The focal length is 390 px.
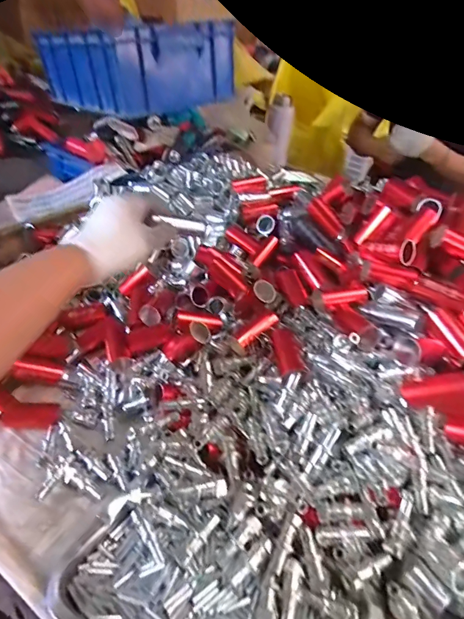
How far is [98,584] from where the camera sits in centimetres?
35.0

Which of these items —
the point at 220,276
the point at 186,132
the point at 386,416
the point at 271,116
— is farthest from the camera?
the point at 271,116

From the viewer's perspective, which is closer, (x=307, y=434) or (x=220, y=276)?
(x=307, y=434)

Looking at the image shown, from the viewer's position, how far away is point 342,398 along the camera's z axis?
42.3 centimetres

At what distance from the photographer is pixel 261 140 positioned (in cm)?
105.5

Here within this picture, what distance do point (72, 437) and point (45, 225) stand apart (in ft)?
1.208

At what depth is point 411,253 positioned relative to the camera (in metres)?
0.487

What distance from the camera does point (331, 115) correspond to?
60.41 inches

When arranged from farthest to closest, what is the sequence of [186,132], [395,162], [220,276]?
[395,162], [186,132], [220,276]

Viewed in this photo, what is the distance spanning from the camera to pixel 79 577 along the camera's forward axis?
1.166 ft

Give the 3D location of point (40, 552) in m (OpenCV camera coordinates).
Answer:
(-0.184, 0.235, 0.379)

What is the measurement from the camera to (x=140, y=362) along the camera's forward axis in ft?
1.706

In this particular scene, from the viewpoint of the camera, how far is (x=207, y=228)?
2.353 ft

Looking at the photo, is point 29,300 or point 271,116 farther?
point 271,116

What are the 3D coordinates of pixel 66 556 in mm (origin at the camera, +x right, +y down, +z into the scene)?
(-149, 223, 356)

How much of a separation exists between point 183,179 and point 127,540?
61.7 cm

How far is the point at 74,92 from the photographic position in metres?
0.845

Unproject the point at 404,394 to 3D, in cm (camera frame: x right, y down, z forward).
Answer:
(18.4, 9.0, 42.0)

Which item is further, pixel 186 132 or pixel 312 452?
pixel 186 132

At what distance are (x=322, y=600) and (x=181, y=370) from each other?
277 mm

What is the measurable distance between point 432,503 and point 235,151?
0.900 metres

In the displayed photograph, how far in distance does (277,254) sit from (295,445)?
13.52 inches

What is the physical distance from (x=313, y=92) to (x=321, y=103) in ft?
0.191
